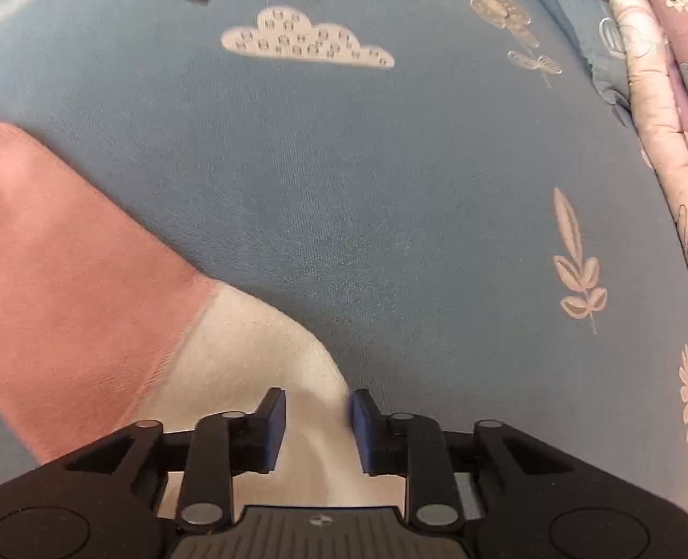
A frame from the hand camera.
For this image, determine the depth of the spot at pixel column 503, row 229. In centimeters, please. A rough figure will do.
About 23 centimeters.
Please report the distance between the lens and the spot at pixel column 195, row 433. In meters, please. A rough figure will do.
About 0.08 meters.
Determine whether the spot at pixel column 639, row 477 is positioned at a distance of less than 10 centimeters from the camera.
No.
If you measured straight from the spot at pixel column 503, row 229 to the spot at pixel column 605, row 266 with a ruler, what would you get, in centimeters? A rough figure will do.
About 12 centimeters.
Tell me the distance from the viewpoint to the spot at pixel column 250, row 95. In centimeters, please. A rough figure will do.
About 20 centimeters.
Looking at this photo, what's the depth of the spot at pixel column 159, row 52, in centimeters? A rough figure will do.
About 19 centimeters.
